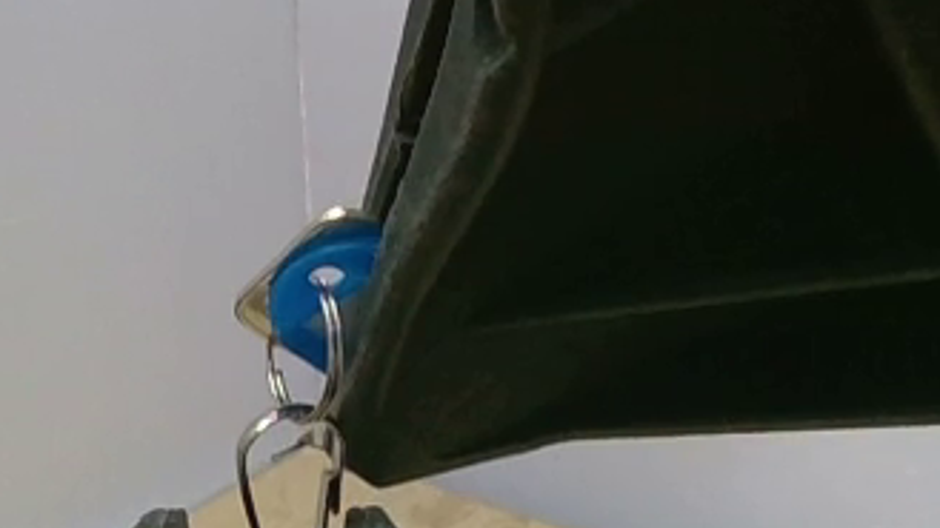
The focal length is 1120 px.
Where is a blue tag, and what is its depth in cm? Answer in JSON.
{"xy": [341, 258], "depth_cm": 12.9}
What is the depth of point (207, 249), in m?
0.835
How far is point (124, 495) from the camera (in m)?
0.819
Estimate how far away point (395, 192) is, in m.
0.115
